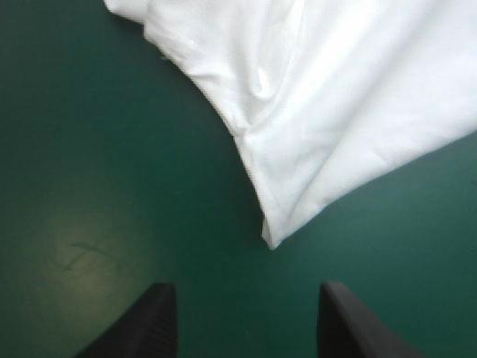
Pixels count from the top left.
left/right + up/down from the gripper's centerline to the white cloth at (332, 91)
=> right 0.039 m; up 0.044 m
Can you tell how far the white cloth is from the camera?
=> 0.206 m
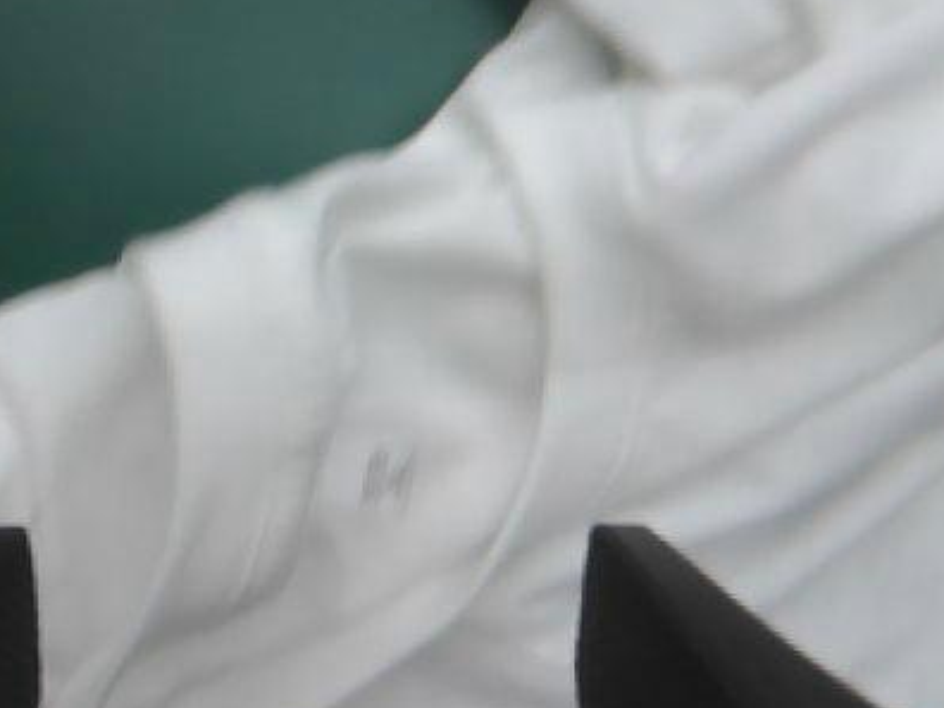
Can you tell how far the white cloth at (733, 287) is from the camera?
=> 0.250 m
